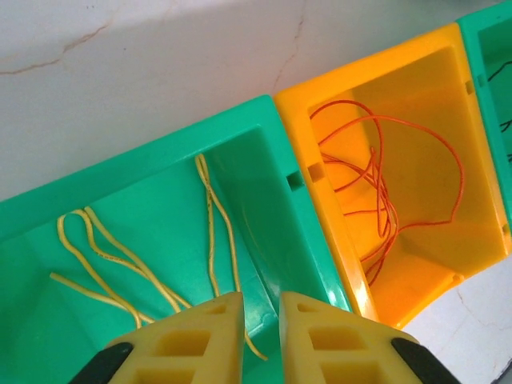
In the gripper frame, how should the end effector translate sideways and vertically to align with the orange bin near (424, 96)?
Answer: 3.8 inches right, 1.7 inches up
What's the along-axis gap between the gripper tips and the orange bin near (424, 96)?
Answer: approx. 4.8 inches
